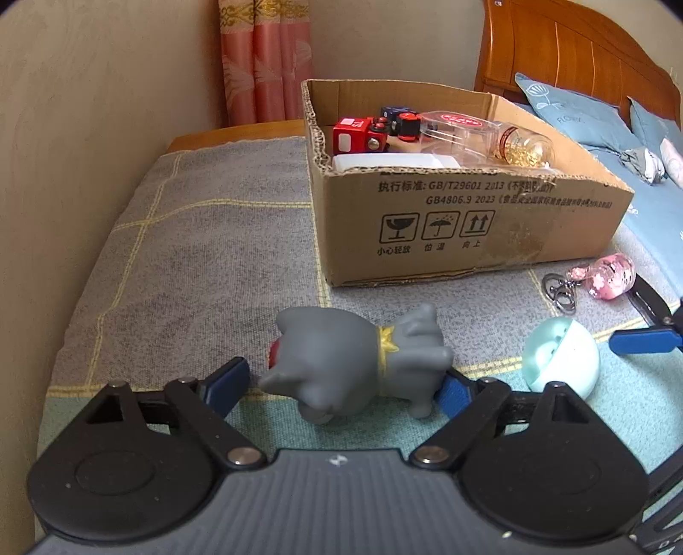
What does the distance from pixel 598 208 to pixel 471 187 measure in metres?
0.125

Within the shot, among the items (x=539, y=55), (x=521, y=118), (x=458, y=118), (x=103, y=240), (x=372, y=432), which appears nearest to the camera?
(x=372, y=432)

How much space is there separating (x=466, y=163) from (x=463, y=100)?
0.149 metres

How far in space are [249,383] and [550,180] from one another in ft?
0.663

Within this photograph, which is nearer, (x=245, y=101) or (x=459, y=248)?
(x=459, y=248)

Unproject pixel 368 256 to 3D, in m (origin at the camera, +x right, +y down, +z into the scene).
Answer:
(0.017, -0.016, 0.174)

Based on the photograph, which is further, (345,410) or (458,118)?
(458,118)

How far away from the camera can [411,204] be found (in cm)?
15.2

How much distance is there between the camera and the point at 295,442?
133mm

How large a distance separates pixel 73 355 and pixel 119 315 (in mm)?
46

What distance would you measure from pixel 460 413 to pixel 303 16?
1085mm

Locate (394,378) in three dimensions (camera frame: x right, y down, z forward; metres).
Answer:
(0.023, 0.037, 0.123)

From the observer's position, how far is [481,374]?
15.6cm

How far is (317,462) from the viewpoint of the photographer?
56 mm

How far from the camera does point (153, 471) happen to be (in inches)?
1.88

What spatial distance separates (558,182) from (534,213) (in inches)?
1.03

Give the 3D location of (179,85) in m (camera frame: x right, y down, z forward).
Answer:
(-0.251, -0.320, 0.385)

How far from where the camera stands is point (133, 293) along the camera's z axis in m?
0.185

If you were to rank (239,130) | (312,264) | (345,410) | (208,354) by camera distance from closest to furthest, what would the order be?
(345,410)
(208,354)
(312,264)
(239,130)

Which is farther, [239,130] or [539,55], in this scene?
[539,55]

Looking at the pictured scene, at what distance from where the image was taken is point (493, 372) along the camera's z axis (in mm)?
156

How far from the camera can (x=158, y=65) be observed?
304 millimetres

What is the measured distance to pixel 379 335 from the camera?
13.0 cm
